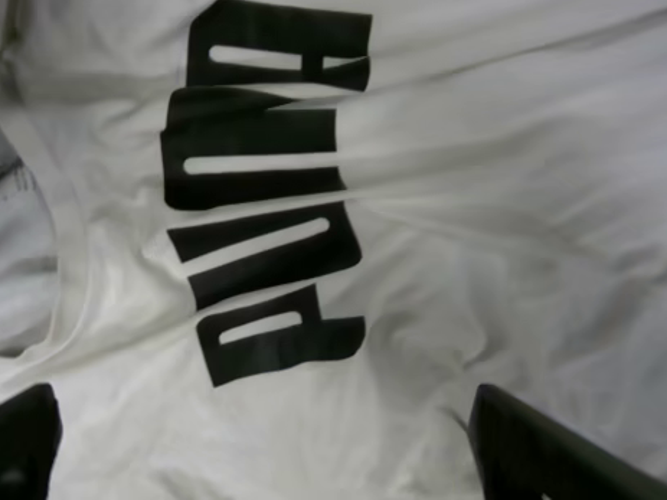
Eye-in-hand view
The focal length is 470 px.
gripper tip distance to the white T-shirt at [385, 190] (m): 0.165
